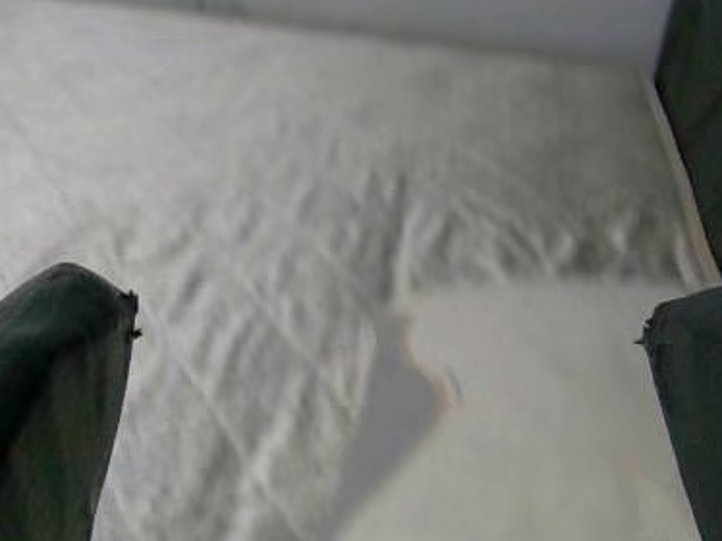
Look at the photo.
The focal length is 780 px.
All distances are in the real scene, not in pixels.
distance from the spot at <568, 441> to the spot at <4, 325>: 329 millimetres
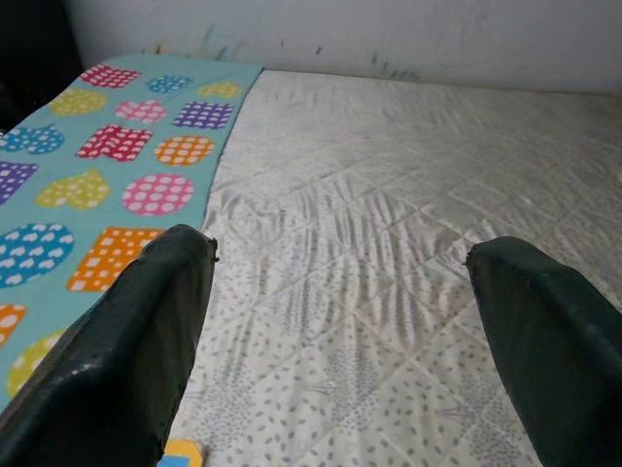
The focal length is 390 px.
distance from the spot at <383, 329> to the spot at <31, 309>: 460 millimetres
